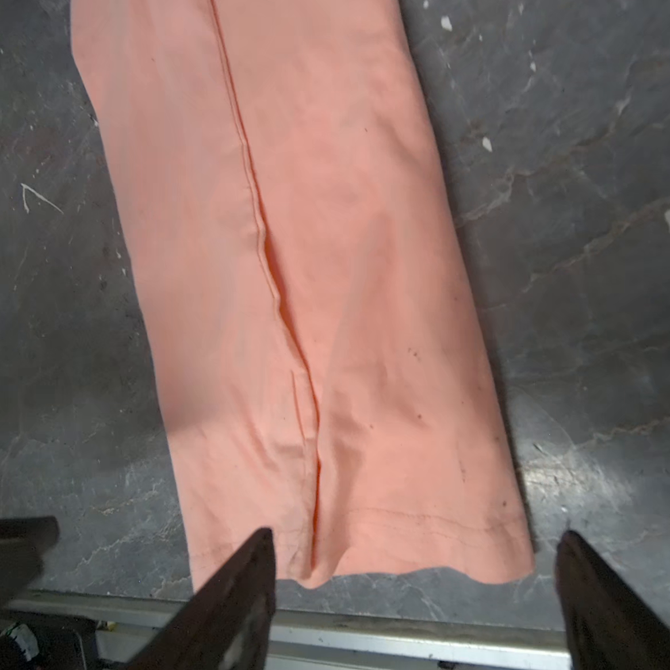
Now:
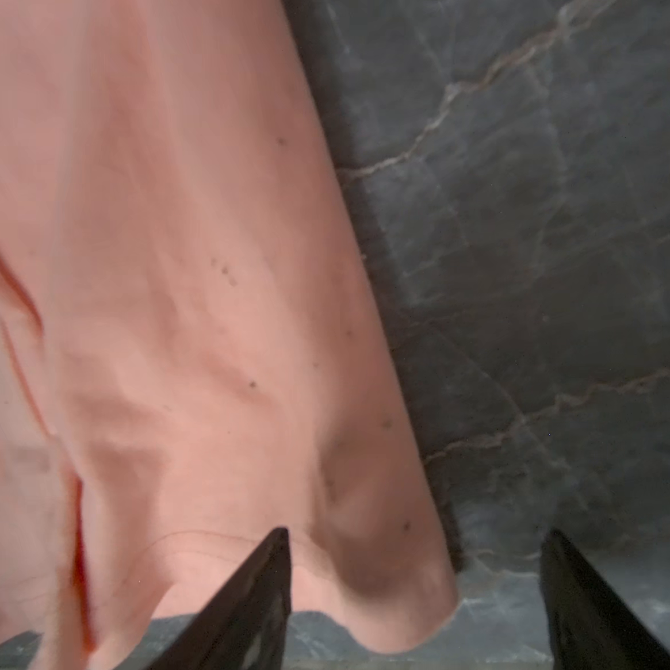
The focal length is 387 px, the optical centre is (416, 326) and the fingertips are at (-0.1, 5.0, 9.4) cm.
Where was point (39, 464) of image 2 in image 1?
[297, 454]
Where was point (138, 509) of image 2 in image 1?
[346, 486]
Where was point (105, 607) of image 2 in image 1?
[324, 541]
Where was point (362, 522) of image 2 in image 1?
[480, 498]
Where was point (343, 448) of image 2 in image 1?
[473, 451]
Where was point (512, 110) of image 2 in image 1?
[563, 285]
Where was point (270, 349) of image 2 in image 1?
[432, 397]
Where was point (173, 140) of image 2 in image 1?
[402, 294]
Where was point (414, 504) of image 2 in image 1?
[509, 492]
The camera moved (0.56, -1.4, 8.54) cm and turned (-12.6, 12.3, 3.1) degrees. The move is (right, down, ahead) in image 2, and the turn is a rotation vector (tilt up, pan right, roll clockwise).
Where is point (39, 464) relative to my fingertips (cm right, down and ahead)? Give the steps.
Match in image 1: (297, 454)
Lens distortion: small
With the camera's turn undone = (297, 454) rotated by (12.6, -12.3, -3.1) degrees = (212, 380)
Disparity in x = 212 - 39 = 173 px
Pixels from centre = 212 - 416 = -204 px
Depth = (focal length * move right - pixels from centre * move ahead) / disparity = (387 * 0.56 - (-204) * 8.54) / 173 = (216.72 - (-1742.16)) / 173 = 1958.88 / 173 = 11.3 cm
Right of the camera ~ -11.0 cm
Down from the camera ~ 3.8 cm
Offset = (right, down, depth) - fingertips = (-11.0, 3.8, 11.3) - (-0.1, 5.0, 9.4) = (-10.9, -1.2, 1.9) cm
Between the fingers? no
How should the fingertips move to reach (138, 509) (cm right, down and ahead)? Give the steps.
Match in image 1: (346, 486)
Lens distortion: small
With the camera's turn undone = (346, 486) rotated by (12.6, -12.3, -3.1) degrees = (270, 405)
Disparity in x = 270 - 138 = 132 px
Pixels from centre = 270 - 416 = -146 px
Depth = (focal length * move right - pixels from centre * move ahead) / disparity = (387 * 0.56 - (-146) * 8.54) / 132 = (216.72 - (-1246.84)) / 132 = 1463.56 / 132 = 11.1 cm
Right of the camera ~ -8.0 cm
Down from the camera ~ 4.9 cm
Offset = (right, down, depth) - fingertips = (-8.0, 4.9, 11.1) - (-0.1, 5.0, 9.4) = (-7.9, -0.1, 1.7) cm
Between the fingers? no
